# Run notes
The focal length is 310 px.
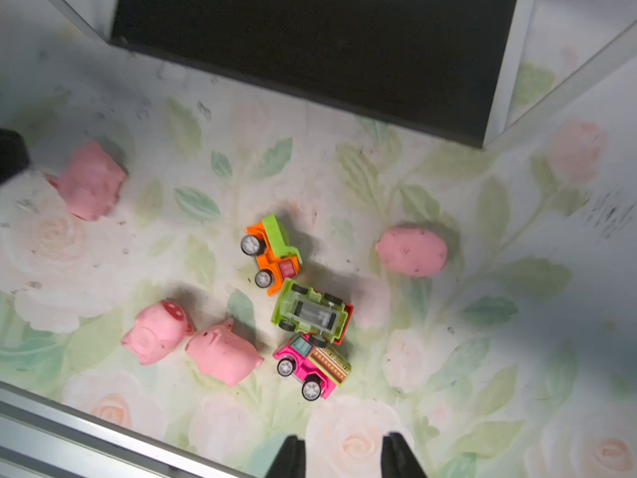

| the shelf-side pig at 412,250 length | 0.048 m. |
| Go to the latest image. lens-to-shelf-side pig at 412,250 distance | 0.211 m. |
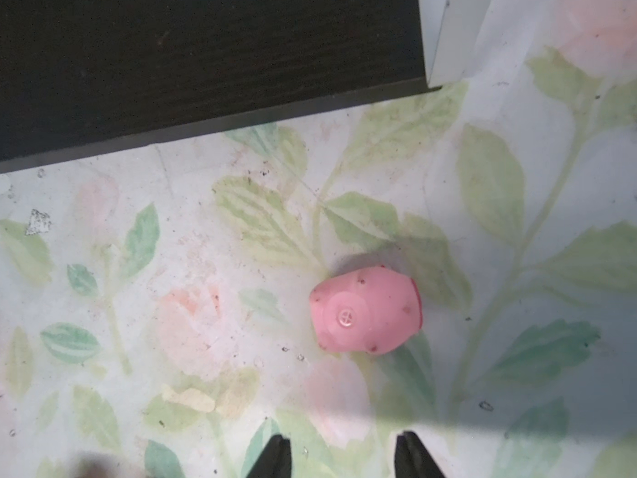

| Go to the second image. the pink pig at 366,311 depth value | 0.113 m. |
